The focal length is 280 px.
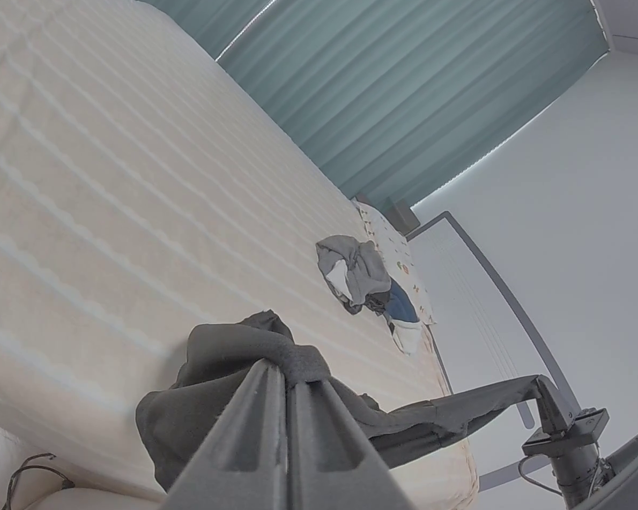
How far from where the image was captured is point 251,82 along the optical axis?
4.801 ft

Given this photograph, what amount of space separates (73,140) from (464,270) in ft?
5.270

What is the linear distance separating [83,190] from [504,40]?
7.468ft

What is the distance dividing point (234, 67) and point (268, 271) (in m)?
1.491

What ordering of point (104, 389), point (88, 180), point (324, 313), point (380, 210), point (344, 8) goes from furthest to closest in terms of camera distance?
point (380, 210), point (344, 8), point (324, 313), point (88, 180), point (104, 389)

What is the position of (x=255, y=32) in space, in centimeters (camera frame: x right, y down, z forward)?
(-34.2, -128.3, 127.5)

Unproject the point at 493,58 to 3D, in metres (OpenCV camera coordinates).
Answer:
(1.195, -1.237, 1.404)

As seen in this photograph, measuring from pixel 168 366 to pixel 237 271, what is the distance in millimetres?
217

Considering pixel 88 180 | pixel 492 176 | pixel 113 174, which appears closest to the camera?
pixel 88 180

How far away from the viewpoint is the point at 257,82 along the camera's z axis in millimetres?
1466

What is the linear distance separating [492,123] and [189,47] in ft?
6.464

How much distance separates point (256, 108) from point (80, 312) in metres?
1.251

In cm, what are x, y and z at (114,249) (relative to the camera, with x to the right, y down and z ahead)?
(-24.5, 0.0, 28.3)

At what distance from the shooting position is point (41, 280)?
19.2 centimetres

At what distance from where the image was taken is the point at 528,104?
1598 mm

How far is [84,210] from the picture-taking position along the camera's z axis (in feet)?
0.871

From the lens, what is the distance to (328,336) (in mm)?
607

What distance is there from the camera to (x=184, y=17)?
3.798 ft

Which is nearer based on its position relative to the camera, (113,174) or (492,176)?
(113,174)

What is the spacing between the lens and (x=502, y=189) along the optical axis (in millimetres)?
1553

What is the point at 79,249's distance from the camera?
0.795 ft

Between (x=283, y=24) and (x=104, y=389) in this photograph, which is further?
(x=283, y=24)
